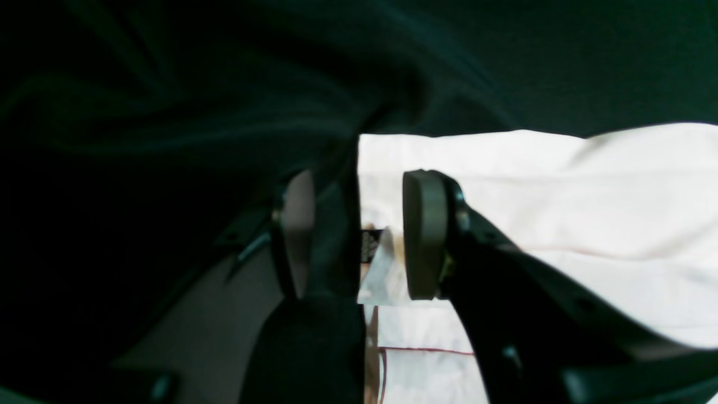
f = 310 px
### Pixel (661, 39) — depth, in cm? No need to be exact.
17cm

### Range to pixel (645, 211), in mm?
168mm

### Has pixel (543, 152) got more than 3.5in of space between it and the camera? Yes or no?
yes

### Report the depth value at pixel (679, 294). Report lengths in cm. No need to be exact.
17cm

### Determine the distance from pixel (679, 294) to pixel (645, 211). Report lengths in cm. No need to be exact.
5cm

